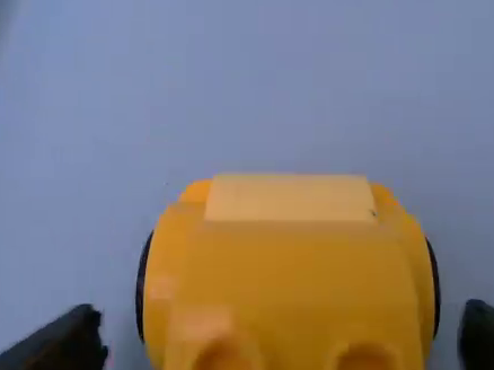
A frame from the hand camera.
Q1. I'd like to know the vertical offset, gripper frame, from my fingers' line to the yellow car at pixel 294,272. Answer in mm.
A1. 21 up

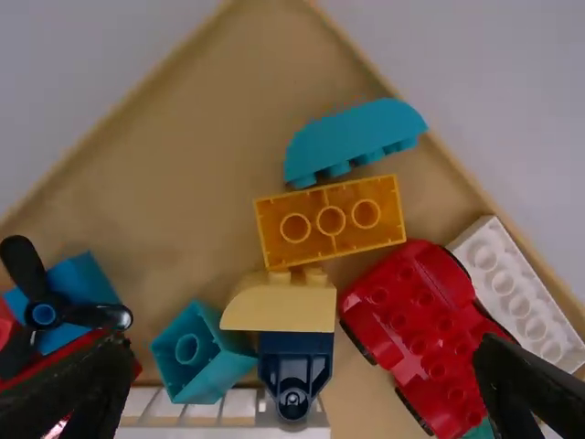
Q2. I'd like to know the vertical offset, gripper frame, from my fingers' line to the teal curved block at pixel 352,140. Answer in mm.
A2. 37 up

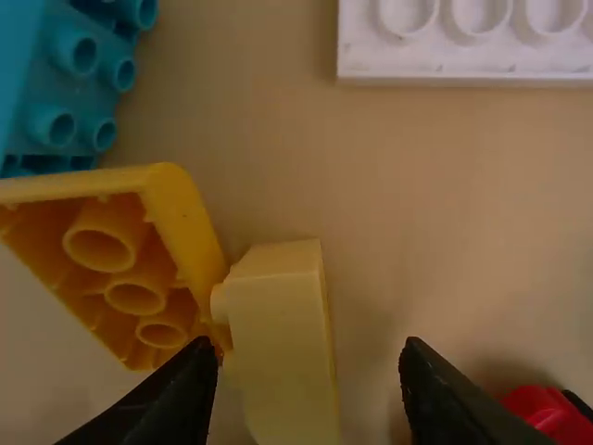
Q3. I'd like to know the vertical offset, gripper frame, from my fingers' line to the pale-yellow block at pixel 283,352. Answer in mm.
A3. 12 up

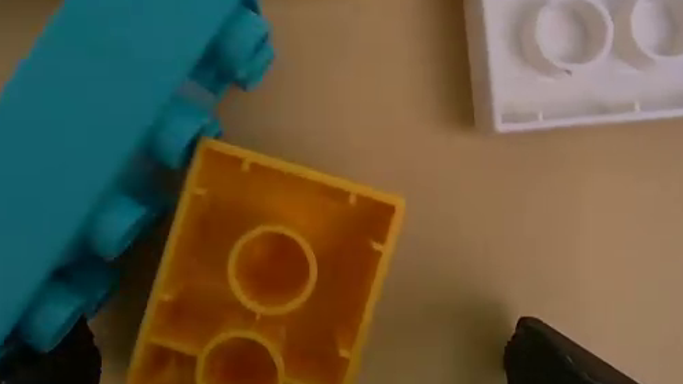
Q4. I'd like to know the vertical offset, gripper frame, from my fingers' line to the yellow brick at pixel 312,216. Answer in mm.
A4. 27 up

